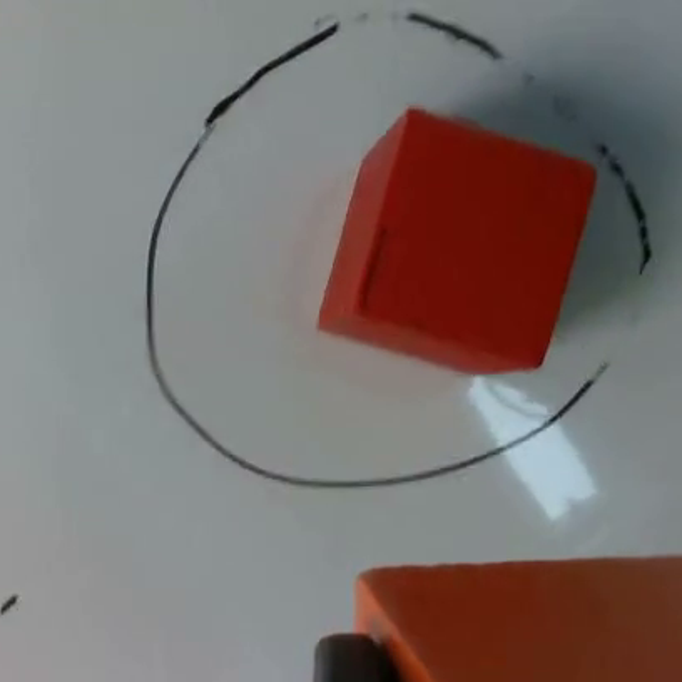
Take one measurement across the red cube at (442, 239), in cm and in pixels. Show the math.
Real size ~ 6.0 cm
Edges: (349, 212), (567, 277)
Size in pixels = sqrt((567 - 349)**2 + (277 - 212)**2) = 227 px
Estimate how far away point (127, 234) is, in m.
0.293
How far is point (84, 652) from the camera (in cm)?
29.5
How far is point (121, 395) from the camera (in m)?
0.294
